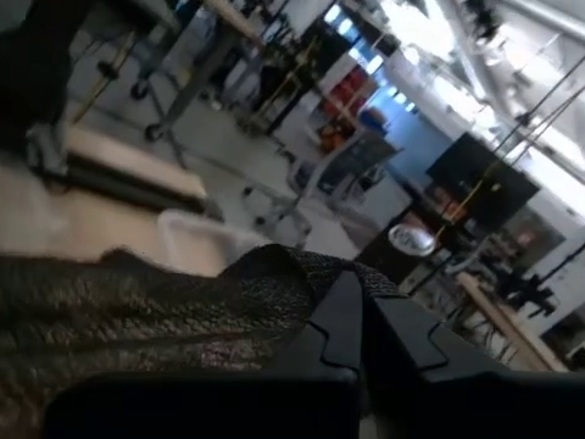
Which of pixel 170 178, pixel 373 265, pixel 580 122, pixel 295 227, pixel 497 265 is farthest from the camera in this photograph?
pixel 580 122

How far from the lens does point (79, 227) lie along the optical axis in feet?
1.82

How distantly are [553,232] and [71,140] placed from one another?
5119mm

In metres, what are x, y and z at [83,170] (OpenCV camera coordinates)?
(-0.317, -0.075, 0.625)

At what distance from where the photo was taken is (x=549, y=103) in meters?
4.38

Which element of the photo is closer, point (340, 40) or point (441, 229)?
point (441, 229)

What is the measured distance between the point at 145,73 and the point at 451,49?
3.76 m

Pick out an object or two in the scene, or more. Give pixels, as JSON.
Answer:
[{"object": "strip", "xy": [111, 323]}]

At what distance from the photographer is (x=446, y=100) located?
4.96 meters

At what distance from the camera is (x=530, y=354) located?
201.2cm

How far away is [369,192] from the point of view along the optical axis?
4.96 m

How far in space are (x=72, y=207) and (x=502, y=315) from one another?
227.7cm

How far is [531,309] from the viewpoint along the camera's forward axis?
2633 mm

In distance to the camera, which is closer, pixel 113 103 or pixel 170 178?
pixel 170 178

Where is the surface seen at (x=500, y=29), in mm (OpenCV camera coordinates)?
(2518, -2296, 4606)

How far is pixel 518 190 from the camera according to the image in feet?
7.88

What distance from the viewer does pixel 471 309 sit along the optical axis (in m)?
2.55

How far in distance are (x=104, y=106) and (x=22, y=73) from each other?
2442 millimetres
